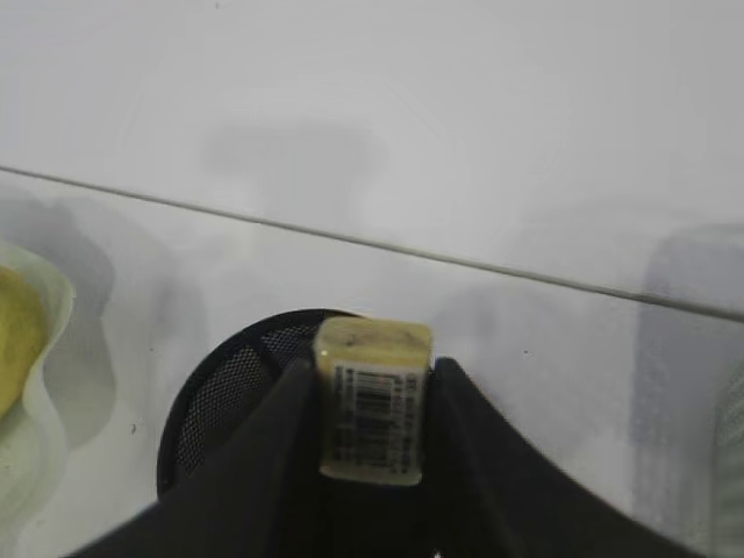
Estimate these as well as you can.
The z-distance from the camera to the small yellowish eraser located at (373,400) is 10.9 cm.
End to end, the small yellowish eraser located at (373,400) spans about 3.2 cm.
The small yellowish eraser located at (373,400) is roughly 1.9 cm across.
